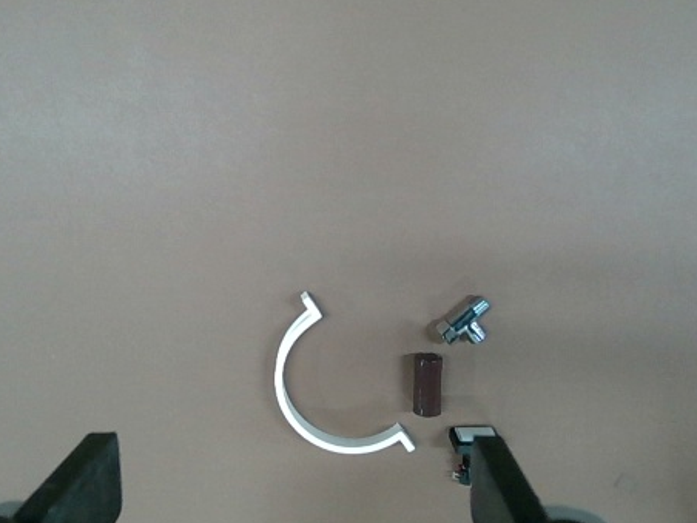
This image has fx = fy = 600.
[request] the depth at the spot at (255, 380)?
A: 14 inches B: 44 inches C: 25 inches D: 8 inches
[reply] C
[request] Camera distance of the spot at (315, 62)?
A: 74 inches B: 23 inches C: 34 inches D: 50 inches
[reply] B
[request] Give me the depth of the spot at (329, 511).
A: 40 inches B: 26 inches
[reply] B
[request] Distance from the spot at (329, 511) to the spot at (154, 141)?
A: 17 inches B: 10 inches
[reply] A
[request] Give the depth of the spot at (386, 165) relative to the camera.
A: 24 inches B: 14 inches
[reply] A
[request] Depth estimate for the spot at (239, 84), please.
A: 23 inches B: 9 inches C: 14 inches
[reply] A
